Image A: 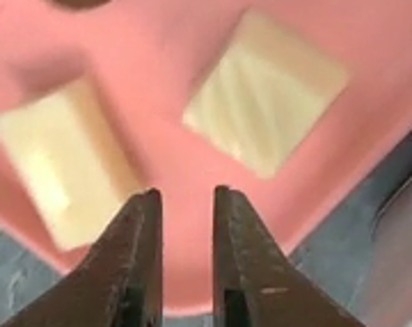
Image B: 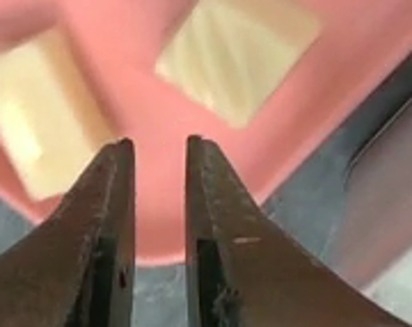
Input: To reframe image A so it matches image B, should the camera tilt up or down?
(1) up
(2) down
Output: (2) down
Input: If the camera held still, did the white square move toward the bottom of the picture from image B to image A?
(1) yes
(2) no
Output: (1) yes
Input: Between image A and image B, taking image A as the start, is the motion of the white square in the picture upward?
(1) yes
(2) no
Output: (1) yes
